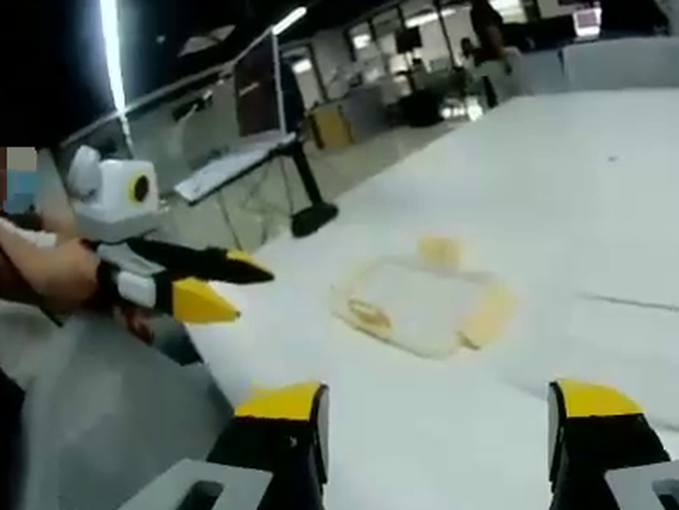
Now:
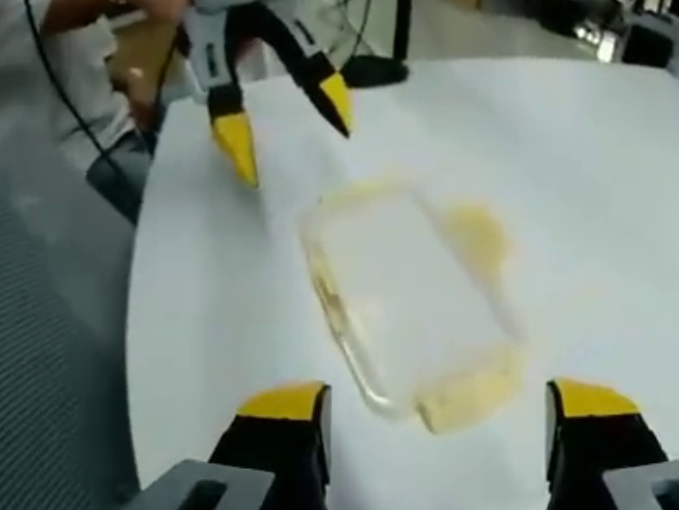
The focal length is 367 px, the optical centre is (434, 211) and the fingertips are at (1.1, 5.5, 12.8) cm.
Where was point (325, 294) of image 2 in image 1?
[368, 322]
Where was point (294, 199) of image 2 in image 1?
[309, 296]
